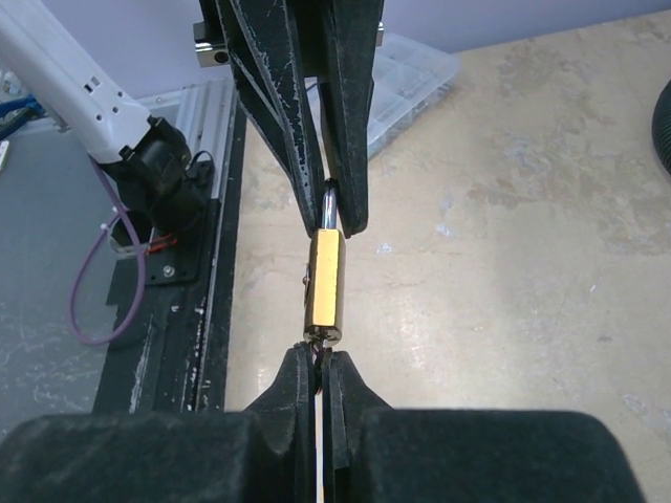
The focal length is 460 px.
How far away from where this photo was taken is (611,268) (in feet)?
1.50

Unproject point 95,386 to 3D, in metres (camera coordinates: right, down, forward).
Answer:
(-0.261, 0.147, 0.486)

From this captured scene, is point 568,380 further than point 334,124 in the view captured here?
Yes

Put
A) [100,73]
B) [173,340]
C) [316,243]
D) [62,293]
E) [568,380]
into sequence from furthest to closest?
[62,293]
[173,340]
[100,73]
[568,380]
[316,243]

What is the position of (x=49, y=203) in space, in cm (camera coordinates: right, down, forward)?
(-42.9, -7.2, 67.1)

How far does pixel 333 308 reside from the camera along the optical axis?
0.442 feet

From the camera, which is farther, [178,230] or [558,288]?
[178,230]

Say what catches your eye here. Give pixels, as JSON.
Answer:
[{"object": "key", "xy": [320, 355]}]

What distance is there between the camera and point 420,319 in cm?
46.7

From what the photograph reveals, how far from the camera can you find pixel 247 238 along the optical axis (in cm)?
57.3

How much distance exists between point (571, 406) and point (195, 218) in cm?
46.4

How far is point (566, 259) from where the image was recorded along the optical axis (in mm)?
473

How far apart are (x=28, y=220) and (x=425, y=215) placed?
57.2 centimetres

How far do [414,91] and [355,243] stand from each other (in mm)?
233

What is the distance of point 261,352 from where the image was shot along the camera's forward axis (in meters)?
0.48

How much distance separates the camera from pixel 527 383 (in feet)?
1.35

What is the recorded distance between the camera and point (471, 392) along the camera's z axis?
417 mm

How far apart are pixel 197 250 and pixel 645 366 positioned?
484 millimetres
